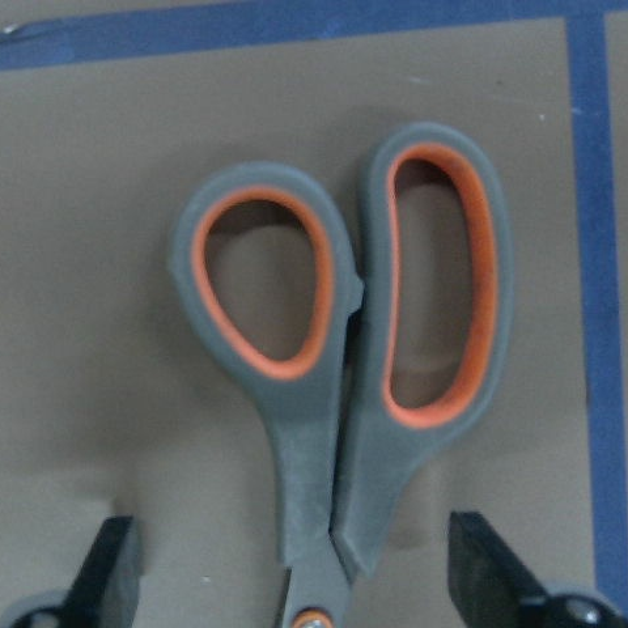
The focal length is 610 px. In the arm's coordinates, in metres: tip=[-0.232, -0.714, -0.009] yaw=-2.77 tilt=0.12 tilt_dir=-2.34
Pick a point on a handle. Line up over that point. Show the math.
Handle: pixel (389, 438)
Spot straight below the gripper: (290, 534)
Error right in the picture: about 0.019 m
Error up in the picture: about 0.030 m
Picture right, in the arm's axes = (cos(yaw), sin(yaw)) = (cos(-2.77), sin(-2.77)) = (-0.932, -0.363)
Picture up, in the arm's axes = (-sin(yaw), cos(yaw)) = (0.363, -0.932)
Move = error right * picture right + error up * picture up = 0.019 * (-0.932, -0.363) + 0.030 * (0.363, -0.932) = (-0.007, -0.035) m
Target = tip + move = (-0.232, -0.714) + (-0.007, -0.035) = (-0.239, -0.749) m
Length of the move = sqrt((-0.007)^2 + (-0.035)^2) = 0.036 m
Lined up already (within 0.02 m)? 0.036 >= 0.02, so no
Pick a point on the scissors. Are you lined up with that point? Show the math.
Scissors: pixel (344, 470)
Spot straight below the gripper: (290, 534)
Error right in the picture: about 0.009 m
Error up in the picture: about 0.023 m
Picture right, in the arm's axes = (cos(yaw), sin(yaw)) = (cos(-2.77), sin(-2.77)) = (-0.932, -0.363)
Picture up, in the arm's axes = (-sin(yaw), cos(yaw)) = (0.363, -0.932)
Move = error right * picture right + error up * picture up = 0.009 * (-0.932, -0.363) + 0.023 * (0.363, -0.932) = (0.000, -0.025) m
Target = tip + move = (-0.232, -0.714) + (0.000, -0.025) = (-0.232, -0.739) m
Length of the move = sqrt(0.000^2 + (-0.025)^2) = 0.025 m
Lined up (within 0.02 m)? 0.025 >= 0.02, so no
